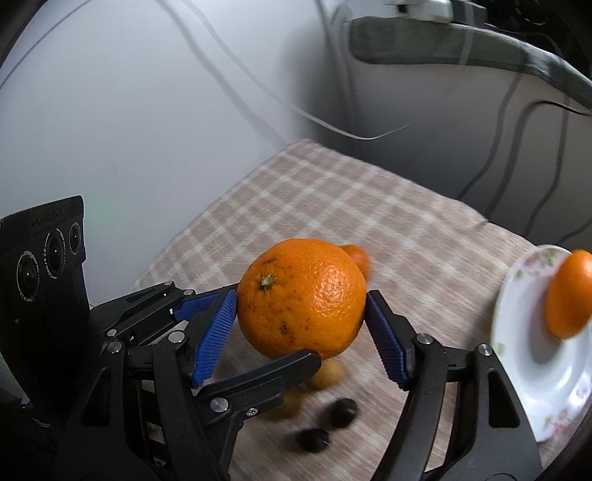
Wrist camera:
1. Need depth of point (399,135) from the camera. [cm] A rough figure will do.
36 centimetres
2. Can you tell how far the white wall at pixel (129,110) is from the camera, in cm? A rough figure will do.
19 centimetres
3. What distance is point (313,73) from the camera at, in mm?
332 millimetres
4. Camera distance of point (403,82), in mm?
277 millimetres
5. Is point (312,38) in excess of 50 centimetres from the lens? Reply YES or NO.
NO
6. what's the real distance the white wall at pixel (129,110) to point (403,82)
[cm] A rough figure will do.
39 centimetres
